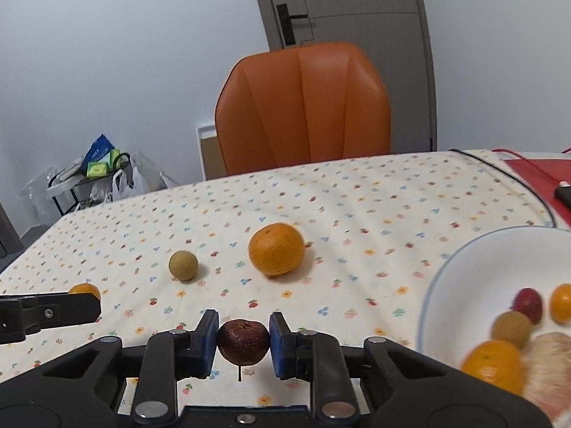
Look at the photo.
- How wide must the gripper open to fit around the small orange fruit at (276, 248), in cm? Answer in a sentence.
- To grasp the small orange fruit at (276, 248), the gripper must open about 4.3 cm.
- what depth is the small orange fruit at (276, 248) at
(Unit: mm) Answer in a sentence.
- The distance between the lens and the small orange fruit at (276, 248) is 238 mm.
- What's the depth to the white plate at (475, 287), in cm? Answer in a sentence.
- In this image, the depth of the white plate at (475, 287) is roughly 16.0 cm.
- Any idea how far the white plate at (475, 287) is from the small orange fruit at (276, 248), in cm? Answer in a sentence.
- The white plate at (475, 287) and the small orange fruit at (276, 248) sit about 14.6 cm from each other.
